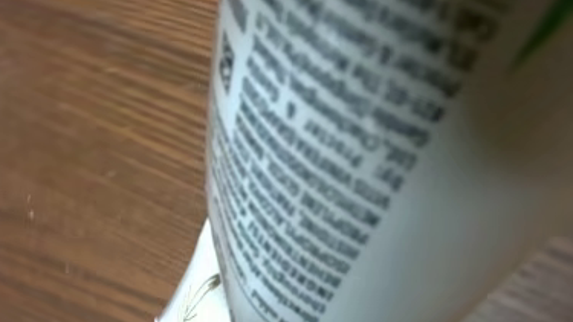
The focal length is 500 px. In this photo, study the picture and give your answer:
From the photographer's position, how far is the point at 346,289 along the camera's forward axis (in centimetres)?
6.3

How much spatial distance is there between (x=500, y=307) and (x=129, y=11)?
12.5 centimetres

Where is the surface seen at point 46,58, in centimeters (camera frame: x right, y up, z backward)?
(-7.6, 3.3, -15.8)

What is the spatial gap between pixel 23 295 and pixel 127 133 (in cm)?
12.5

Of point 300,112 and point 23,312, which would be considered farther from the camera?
point 23,312

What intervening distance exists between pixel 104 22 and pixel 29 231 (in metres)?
0.107

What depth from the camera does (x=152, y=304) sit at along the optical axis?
0.614 feet

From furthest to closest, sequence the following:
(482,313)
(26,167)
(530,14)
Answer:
1. (26,167)
2. (482,313)
3. (530,14)

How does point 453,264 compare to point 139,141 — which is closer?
point 453,264

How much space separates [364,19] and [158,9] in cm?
9.6

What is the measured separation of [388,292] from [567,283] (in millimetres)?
73

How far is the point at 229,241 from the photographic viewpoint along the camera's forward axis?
0.238 feet

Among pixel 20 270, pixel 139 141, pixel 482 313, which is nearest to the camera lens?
pixel 482 313

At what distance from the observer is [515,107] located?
0.170ft

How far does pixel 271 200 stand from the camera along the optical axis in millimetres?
63

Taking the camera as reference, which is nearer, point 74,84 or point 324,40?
point 324,40

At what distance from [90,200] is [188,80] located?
0.228 feet

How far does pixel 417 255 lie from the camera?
60 mm

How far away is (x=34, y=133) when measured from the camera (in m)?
0.176

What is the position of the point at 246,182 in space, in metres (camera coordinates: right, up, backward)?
(-0.005, -0.003, -0.065)

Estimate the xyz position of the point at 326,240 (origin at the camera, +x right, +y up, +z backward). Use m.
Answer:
(0.005, -0.010, -0.061)

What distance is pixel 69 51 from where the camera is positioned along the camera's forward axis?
152 millimetres

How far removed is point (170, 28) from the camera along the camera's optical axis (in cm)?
13.3
